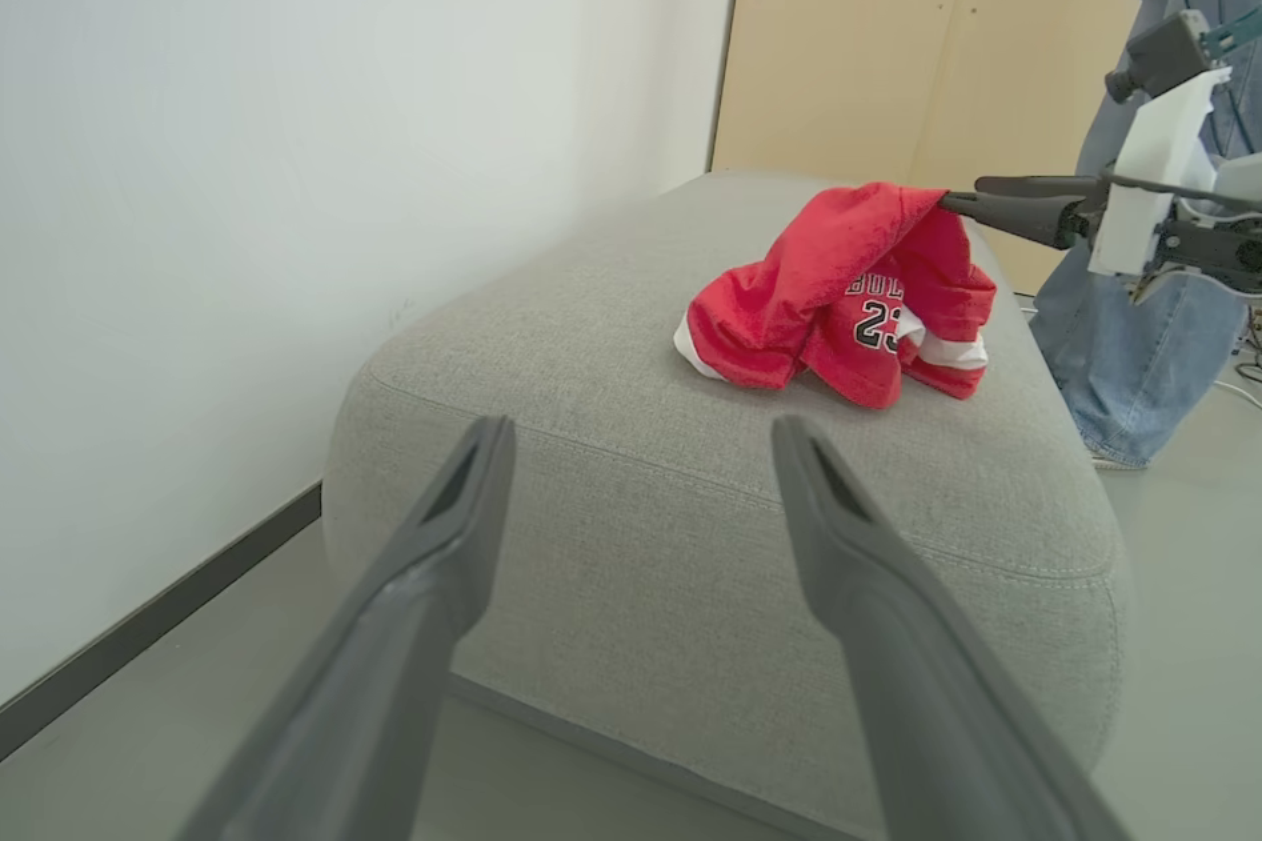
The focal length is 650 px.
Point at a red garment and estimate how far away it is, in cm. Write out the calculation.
Position in the image: (861, 299)
Edge pixels: (825, 382), (853, 188)
Apparent span = √((853 − 825)² + (382 − 188)²) = 196 px
Physical span ≈ 11.8 cm
Distance from the camera = focal length × physical span ÷ apparent span = 650 × 11.8 ÷ 196 = 39.1 cm
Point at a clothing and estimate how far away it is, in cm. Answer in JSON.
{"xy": [1133, 356], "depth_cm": 93.1}
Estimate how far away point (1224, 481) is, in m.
1.036
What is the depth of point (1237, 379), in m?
1.453
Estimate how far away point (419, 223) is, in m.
0.858
